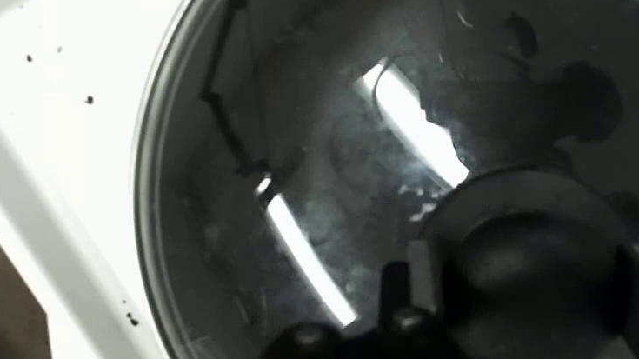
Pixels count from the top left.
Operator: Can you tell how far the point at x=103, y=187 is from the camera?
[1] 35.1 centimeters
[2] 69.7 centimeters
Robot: 1
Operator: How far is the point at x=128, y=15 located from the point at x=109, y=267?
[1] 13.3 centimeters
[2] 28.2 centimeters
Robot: 1
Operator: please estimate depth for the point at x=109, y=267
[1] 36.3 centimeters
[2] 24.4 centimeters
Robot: 1
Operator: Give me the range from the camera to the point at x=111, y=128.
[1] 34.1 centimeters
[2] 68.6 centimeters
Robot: 1
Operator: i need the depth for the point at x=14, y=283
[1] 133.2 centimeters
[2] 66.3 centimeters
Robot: 1
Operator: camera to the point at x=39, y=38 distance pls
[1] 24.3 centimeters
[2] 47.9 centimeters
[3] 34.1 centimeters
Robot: 3
